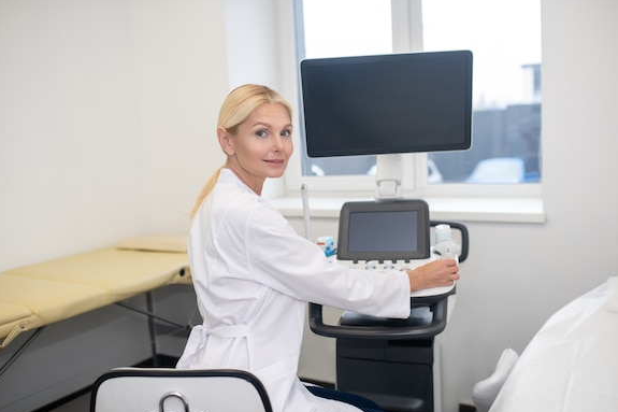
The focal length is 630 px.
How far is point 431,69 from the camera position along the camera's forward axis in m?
1.84

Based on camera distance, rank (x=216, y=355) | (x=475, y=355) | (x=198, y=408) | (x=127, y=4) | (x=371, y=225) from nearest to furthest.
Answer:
1. (x=198, y=408)
2. (x=216, y=355)
3. (x=371, y=225)
4. (x=475, y=355)
5. (x=127, y=4)

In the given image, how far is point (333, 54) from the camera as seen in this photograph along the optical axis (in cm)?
292

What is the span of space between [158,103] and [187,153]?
27 centimetres

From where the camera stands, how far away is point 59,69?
8.69ft

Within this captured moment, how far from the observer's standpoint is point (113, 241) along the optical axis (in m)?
2.89

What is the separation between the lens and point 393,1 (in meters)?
2.68

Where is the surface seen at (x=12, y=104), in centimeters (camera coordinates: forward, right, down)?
(247, -116, -40)

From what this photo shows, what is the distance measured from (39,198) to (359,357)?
1525 mm

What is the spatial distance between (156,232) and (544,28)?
1.94m

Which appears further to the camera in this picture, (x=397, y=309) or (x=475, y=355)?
(x=475, y=355)

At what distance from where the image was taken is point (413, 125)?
1883 millimetres

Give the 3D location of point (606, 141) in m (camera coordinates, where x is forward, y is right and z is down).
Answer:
(2.03, 0.97, -0.21)

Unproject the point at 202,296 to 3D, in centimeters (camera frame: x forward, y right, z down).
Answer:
(141, -24, 20)

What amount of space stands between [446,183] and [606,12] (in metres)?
0.98

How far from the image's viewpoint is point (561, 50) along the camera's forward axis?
2.05 meters

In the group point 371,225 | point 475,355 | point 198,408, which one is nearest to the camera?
point 198,408

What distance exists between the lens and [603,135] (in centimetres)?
203

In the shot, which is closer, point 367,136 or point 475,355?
point 367,136

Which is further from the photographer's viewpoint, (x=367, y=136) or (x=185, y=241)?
(x=185, y=241)

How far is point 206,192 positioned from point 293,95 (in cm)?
156

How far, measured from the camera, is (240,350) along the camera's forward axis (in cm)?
135

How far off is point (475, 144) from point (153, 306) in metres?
1.71
